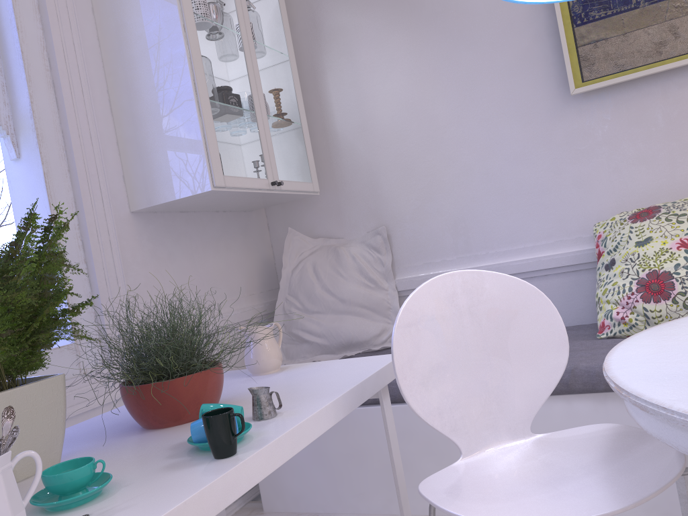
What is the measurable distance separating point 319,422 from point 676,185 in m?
1.83

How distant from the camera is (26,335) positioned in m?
1.12

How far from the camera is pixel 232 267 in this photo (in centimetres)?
276

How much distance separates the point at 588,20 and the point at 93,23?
1.90 metres

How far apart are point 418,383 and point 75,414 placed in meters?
1.18

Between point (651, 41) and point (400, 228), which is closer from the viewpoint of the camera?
point (651, 41)

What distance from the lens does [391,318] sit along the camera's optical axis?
9.03 ft

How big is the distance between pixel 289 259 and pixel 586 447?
1.81 m

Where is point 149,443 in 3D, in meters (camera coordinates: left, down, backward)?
(0.40, 0.38, -1.22)

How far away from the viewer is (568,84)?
2.44 m

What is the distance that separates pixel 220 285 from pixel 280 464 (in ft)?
5.42

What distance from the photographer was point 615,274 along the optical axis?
208 centimetres

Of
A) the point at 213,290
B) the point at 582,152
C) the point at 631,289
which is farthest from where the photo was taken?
the point at 213,290

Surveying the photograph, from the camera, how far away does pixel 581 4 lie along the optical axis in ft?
7.67

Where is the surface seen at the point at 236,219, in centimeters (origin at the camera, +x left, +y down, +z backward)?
(51, -18, -284)

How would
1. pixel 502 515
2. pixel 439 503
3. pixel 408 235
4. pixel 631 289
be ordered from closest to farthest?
pixel 502 515 < pixel 439 503 < pixel 631 289 < pixel 408 235

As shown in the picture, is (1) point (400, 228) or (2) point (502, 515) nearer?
(2) point (502, 515)

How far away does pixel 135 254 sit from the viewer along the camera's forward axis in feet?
7.30

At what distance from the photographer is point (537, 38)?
2.48 metres

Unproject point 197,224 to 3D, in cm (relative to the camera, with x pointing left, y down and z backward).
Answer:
(63, -14, -258)

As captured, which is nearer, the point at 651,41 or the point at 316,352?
the point at 651,41

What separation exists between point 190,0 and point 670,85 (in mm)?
1829

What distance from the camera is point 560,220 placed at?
249 cm
